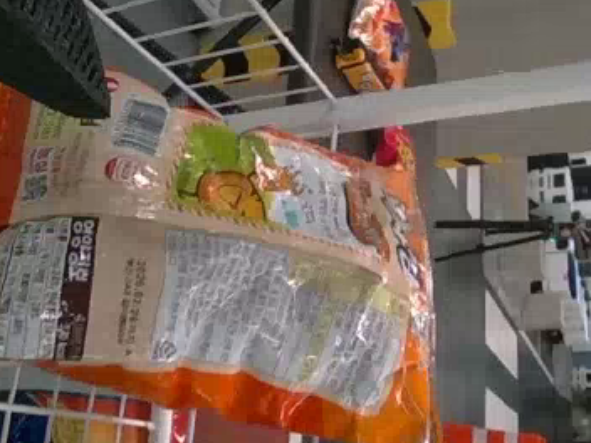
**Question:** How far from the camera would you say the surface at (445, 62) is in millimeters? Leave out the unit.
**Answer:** 2098

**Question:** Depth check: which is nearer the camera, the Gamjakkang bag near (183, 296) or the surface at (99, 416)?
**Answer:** Gamjakkang bag near (183, 296)

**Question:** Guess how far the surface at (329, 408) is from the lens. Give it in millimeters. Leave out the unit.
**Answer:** 286

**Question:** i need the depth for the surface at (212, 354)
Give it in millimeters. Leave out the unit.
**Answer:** 276

